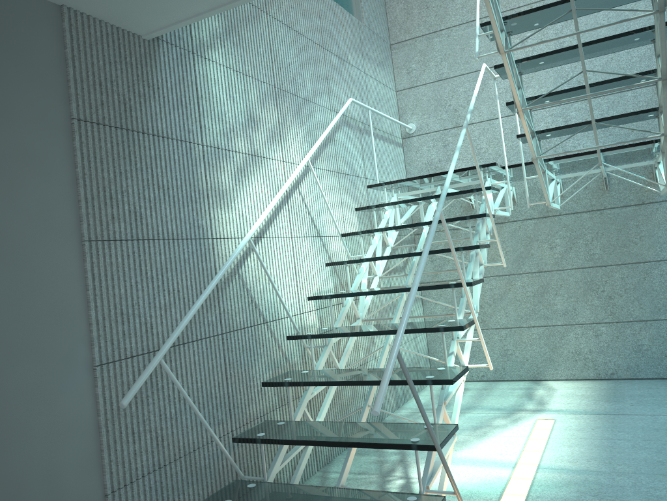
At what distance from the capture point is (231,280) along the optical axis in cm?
254

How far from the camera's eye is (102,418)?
184 centimetres

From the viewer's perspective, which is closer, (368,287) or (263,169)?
(263,169)

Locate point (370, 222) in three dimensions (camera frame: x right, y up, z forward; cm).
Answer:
(26, 5, 401)

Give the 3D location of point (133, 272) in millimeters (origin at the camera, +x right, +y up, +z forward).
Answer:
(-706, -147, 2034)

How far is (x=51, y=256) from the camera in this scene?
1.77 meters

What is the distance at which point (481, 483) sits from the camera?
8.47 feet

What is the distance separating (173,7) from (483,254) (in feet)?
6.69

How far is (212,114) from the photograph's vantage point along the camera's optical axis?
101 inches

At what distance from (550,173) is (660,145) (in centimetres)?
63

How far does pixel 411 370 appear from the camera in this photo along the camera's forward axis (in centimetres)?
234

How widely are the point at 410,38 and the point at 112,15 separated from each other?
322 centimetres

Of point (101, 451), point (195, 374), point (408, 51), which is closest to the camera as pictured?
point (101, 451)

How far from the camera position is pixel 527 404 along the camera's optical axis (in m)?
3.75

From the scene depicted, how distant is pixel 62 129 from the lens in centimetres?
186

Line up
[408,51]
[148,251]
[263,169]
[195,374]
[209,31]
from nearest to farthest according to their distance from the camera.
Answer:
[148,251], [195,374], [209,31], [263,169], [408,51]

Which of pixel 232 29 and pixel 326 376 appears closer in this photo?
pixel 326 376

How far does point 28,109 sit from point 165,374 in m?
1.01

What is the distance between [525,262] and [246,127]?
2571mm

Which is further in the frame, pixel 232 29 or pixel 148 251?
pixel 232 29

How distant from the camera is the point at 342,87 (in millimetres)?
3870

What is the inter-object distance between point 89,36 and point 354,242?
6.95ft

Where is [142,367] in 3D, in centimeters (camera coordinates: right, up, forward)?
(-67, -48, 201)
